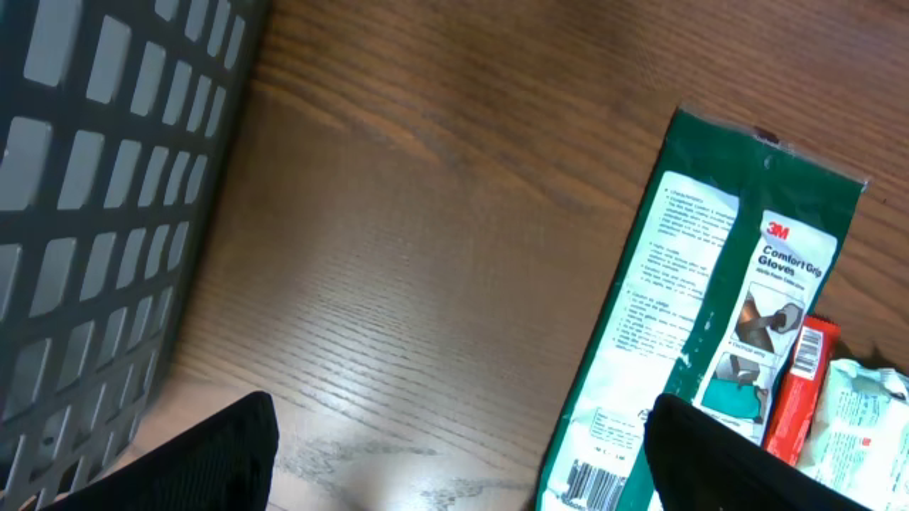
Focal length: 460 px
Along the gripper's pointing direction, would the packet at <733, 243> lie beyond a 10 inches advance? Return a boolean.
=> false
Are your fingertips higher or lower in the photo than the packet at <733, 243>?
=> lower
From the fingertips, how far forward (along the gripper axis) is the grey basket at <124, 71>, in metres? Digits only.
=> 0.092
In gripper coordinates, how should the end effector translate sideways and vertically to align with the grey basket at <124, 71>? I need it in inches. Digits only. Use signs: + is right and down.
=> -4.3, -2.4
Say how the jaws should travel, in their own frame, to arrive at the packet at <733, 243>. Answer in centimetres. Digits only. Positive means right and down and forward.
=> +17.4, +4.8, +19.3
